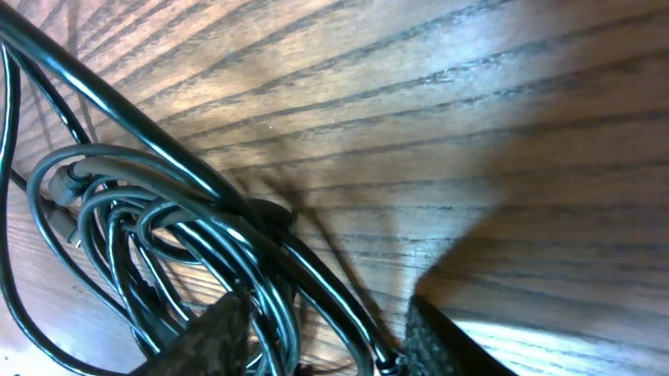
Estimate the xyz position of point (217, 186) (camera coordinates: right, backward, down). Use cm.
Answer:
(-2.9, -8.8, 0.0)

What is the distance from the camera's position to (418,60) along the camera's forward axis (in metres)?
0.071

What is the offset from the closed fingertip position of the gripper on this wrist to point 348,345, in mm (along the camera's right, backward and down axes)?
(5, -7, 13)

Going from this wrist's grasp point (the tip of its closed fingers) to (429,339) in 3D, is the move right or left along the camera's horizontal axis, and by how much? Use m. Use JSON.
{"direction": "right", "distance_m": 0.022}

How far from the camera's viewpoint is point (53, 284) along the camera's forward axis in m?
0.271

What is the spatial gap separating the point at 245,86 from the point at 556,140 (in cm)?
7.6

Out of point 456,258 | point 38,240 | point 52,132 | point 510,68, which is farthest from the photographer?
point 38,240

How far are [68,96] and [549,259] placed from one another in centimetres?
18.2

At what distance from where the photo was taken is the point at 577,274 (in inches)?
2.89

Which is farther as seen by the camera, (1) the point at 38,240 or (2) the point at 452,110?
(1) the point at 38,240

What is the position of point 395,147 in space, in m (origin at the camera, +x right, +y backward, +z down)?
(0.015, -0.081, -0.009)

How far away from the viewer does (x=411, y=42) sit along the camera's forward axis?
0.229ft

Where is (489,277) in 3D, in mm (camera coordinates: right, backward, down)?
(39, -84, 23)

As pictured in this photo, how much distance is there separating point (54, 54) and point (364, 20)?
0.225ft

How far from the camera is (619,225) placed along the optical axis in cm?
6.6

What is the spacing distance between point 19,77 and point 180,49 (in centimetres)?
10.5

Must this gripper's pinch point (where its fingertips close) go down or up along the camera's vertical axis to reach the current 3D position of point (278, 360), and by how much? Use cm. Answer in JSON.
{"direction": "down", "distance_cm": 2.5}

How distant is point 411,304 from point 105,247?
0.137 metres

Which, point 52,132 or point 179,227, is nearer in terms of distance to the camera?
point 179,227

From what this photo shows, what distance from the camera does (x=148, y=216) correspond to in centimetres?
10.5

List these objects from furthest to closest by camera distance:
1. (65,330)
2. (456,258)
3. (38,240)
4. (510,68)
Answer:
(65,330)
(38,240)
(456,258)
(510,68)

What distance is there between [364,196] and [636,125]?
2.23 inches

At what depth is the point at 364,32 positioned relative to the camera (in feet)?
0.241

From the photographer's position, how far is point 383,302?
4.11 inches

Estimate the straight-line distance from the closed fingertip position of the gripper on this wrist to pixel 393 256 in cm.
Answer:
2.3

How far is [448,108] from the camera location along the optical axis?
0.072 m
